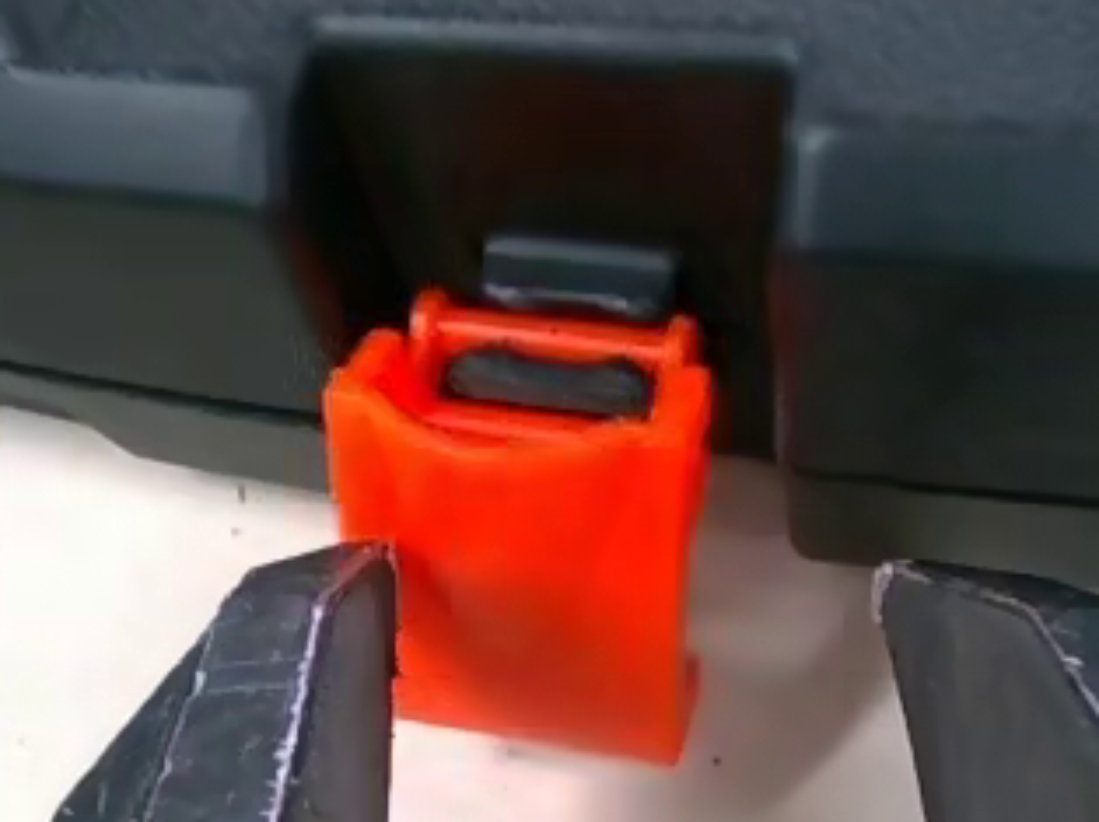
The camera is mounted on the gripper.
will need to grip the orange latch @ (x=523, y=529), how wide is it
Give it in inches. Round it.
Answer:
Looks like 1 in.
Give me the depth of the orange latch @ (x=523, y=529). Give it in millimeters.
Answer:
102 mm from the camera.
